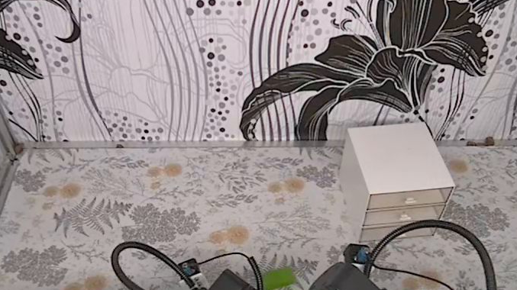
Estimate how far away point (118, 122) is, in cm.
123.0
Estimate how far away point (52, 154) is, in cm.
122.7
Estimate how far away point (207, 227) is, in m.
1.105
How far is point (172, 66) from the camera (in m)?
1.129
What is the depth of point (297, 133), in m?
1.256
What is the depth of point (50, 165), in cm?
120.4
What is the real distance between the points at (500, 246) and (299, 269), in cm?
39.1
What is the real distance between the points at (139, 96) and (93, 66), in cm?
10.9
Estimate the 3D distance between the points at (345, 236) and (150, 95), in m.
0.499
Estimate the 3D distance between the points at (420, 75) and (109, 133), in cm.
68.3
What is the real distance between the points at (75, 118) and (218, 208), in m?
0.386
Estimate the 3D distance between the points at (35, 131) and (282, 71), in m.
0.568
